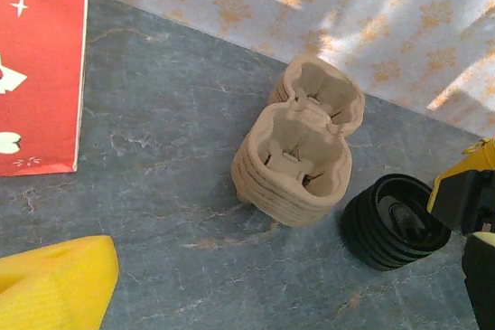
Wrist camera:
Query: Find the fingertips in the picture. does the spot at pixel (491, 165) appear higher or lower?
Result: higher
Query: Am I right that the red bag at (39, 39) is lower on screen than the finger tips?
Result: no
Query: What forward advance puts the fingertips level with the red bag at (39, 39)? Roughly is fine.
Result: 0.13 metres
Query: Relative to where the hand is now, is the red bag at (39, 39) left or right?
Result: left
